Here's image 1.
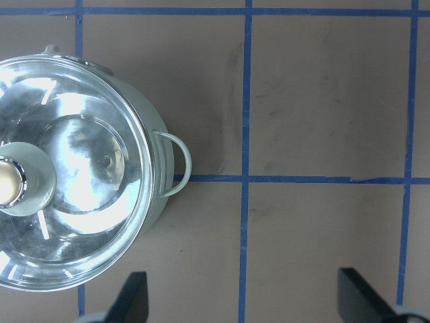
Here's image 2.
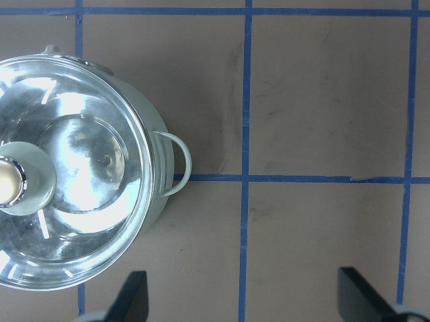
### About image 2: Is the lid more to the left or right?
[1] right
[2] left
[2]

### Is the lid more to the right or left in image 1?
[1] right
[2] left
[2]

